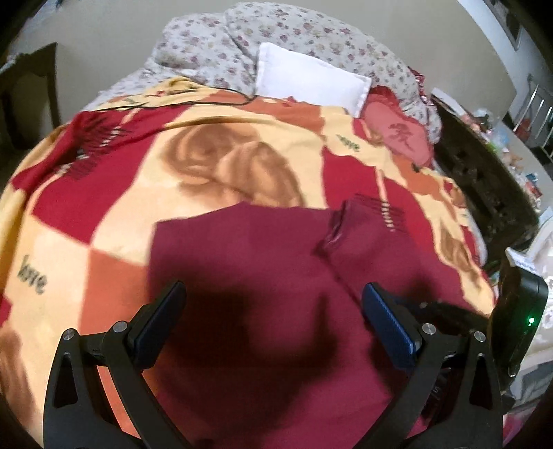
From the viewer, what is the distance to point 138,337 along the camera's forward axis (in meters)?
0.061

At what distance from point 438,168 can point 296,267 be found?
1.161 meters

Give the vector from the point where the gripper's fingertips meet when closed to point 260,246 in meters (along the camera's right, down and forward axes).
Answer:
(-0.011, -0.018, 0.040)

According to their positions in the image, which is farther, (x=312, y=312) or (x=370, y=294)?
(x=312, y=312)

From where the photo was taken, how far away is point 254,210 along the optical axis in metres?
0.189

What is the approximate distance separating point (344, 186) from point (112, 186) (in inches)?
13.18

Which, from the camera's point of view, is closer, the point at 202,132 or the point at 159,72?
the point at 202,132

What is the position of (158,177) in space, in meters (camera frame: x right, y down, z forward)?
(-0.125, -0.053, 0.203)

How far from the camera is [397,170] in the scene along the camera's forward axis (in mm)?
452

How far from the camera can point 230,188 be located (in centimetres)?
22.6

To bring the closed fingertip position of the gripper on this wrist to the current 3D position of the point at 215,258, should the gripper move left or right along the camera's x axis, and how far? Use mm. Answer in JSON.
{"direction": "left", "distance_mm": 44}

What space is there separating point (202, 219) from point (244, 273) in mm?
56

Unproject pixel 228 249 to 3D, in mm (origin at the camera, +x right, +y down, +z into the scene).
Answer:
(-35, 18, 161)

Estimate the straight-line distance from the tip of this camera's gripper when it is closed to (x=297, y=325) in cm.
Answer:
4.1

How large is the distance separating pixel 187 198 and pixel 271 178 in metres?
0.113

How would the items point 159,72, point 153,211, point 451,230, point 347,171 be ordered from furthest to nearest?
point 159,72 > point 451,230 > point 347,171 > point 153,211

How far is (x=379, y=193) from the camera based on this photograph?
1.170 feet

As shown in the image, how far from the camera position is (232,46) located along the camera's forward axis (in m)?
0.524

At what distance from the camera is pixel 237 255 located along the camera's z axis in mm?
160

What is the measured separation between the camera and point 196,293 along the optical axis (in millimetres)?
140

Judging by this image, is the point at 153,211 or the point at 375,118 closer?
the point at 153,211

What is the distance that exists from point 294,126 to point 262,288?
10.82 inches

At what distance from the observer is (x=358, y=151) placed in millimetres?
394

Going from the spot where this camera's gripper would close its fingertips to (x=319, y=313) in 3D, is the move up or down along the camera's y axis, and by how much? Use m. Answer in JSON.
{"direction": "down", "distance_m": 0.031}

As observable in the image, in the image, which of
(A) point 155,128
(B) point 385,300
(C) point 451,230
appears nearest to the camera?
(B) point 385,300

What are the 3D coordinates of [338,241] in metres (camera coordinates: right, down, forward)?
(0.059, 0.014, 0.190)
